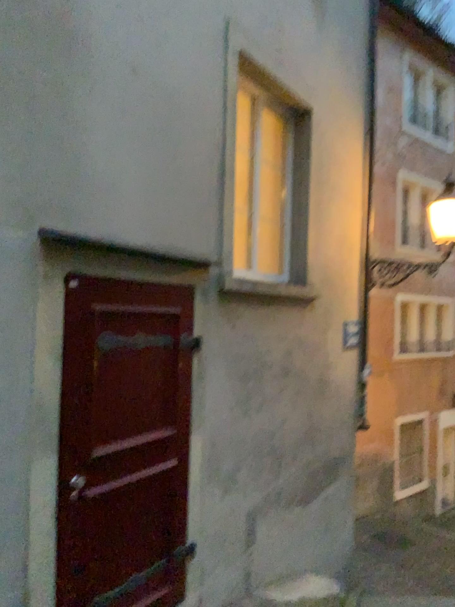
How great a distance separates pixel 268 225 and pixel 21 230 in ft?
9.00

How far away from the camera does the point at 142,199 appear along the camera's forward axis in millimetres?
2814

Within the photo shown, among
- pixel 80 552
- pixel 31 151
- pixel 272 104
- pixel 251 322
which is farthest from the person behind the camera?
pixel 272 104

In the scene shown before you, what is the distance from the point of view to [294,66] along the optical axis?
4.24 m

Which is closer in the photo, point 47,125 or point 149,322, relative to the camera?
point 47,125

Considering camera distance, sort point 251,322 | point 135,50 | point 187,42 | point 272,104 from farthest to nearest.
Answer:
point 272,104 > point 251,322 > point 187,42 > point 135,50

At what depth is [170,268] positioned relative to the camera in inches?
118

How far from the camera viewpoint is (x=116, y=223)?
2.64 meters

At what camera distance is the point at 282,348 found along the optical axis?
4180 mm

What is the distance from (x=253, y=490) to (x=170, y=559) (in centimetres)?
121

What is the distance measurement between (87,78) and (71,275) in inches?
38.6

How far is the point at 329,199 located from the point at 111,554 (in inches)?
135

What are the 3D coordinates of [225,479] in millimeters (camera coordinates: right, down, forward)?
(-10, 1327, 3676)

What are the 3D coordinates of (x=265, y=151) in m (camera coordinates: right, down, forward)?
(0.35, -1.30, 4.53)

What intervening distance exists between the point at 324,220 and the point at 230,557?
292cm

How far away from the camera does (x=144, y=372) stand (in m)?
2.89

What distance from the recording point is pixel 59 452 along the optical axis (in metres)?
2.37

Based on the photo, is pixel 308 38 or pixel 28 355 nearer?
pixel 28 355

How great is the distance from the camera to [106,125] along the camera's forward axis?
2604 millimetres

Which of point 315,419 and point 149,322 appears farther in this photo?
point 315,419

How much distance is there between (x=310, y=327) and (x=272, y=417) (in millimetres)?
911

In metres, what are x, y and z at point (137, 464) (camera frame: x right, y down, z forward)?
(-0.48, 0.90, 2.71)

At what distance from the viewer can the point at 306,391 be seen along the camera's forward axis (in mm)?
4418
